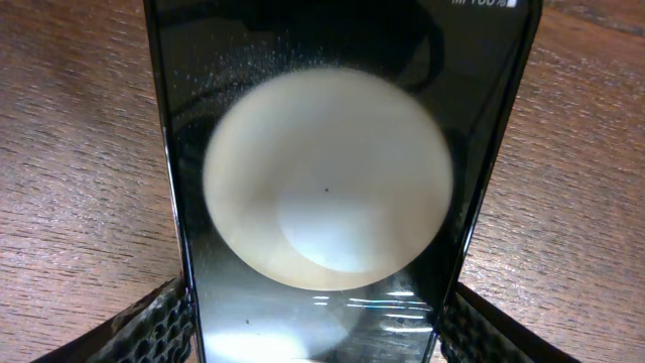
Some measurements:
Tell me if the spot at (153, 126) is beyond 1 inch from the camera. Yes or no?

yes

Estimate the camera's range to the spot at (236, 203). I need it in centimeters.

Depth: 7.2 centimeters.

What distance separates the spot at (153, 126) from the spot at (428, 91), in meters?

I'd say 0.062 meters.

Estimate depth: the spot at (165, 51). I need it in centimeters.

The camera is 6.2 centimeters from the spot at (165, 51).

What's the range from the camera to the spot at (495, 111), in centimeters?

It's 6.6 centimeters away.

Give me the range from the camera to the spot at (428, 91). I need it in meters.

About 0.063 meters from the camera.

